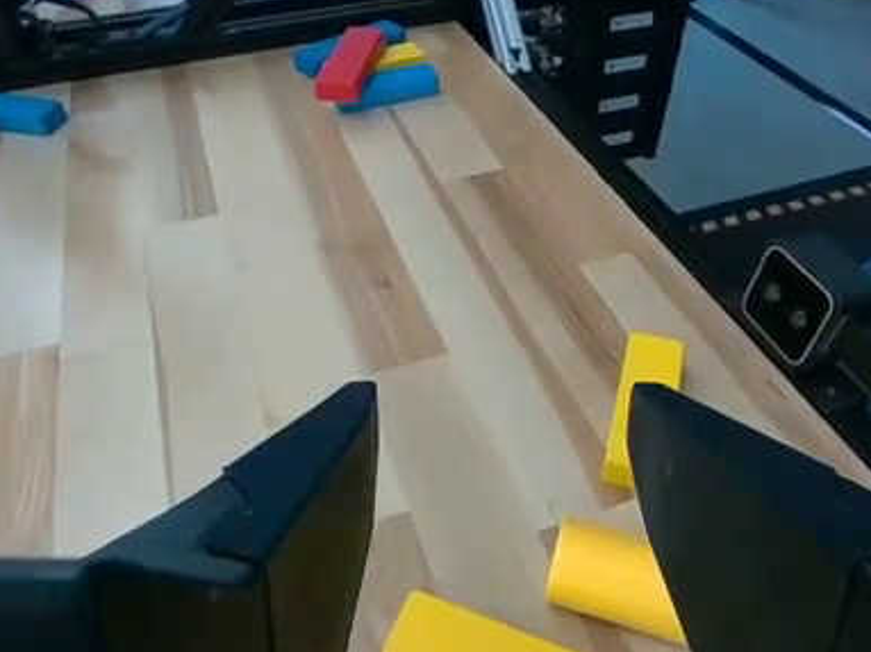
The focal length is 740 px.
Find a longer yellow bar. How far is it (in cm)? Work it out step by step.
Location: (603, 582)
Endpoints: (609, 622), (636, 537)
Size in the image = √((636 - 609)² + (622 - 537)²) = 89 px
Physical size ≈ 2.9 cm
Distance from the camera = focal length · physical size / size in the image = 740 · 2.9 / 89 = 24.1 cm
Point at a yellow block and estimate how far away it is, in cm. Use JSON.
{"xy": [458, 650], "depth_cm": 23.5}
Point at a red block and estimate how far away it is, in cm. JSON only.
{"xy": [355, 55], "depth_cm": 53.6}
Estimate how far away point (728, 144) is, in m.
1.906
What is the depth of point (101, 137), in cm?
49.9
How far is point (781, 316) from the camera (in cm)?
32.8
